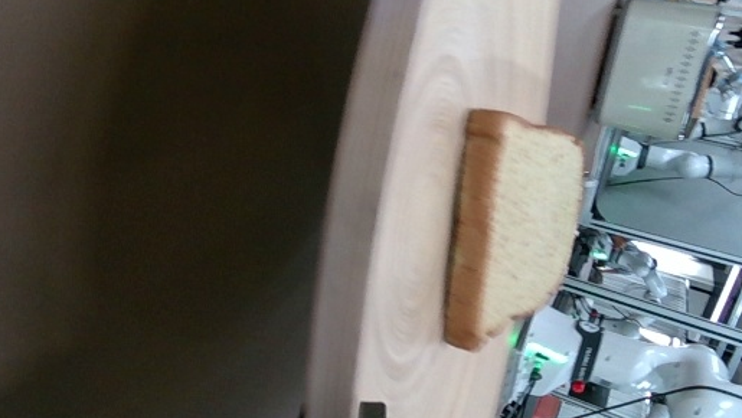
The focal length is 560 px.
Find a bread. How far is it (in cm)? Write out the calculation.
Location: (510, 227)
Edge pixels: (502, 331), (527, 122)
Size in the image = √((527 − 502)² + (331 − 122)²) = 210 px
Real size ≈ 9.8 cm
Depth = focal length × real size / size in the image = 560 × 9.8 / 210 = 26.1 cm
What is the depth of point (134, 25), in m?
0.14
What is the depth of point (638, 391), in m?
1.08
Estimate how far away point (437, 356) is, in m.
0.24
